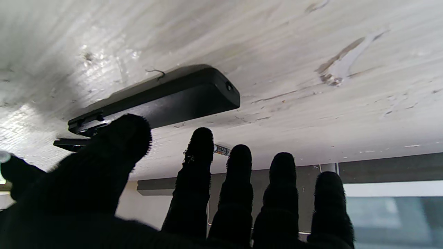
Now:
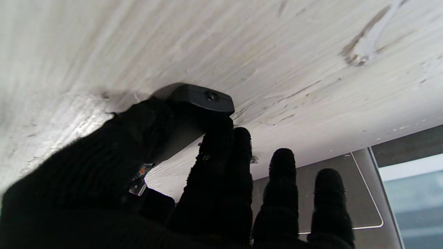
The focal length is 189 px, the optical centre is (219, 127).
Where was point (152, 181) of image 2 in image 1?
hidden
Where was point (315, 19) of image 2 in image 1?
[297, 33]
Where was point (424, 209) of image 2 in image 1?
[370, 227]
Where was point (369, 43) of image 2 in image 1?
[343, 67]
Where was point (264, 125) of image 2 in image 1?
[241, 121]
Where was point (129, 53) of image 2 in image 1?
[117, 23]
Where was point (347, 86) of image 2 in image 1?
[320, 101]
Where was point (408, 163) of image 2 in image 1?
[366, 184]
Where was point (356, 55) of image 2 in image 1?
[331, 75]
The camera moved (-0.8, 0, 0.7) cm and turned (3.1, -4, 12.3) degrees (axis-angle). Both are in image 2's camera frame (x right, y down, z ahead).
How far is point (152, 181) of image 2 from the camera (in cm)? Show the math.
Match in image 1: hidden, so can't triangulate
Depth ≈ 27.8 cm
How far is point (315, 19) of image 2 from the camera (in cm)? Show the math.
Match in image 1: (297, 33)
Lens distortion: small
Without the rotation = (297, 33) rotated by (-3.1, 4, -12.3) degrees = (289, 27)
Parallax in x = 289 - 315 = -26 px
Pixels from centre = 289 - 219 = 70 px
Depth = (focal length * move right - pixels from centre * move ahead) / parallax = (189 * (-0.8) - 70 * 0.7) / (-26) = (-151.2 - 49) / (-26) = -200.2 / (-26) = 7.7 cm
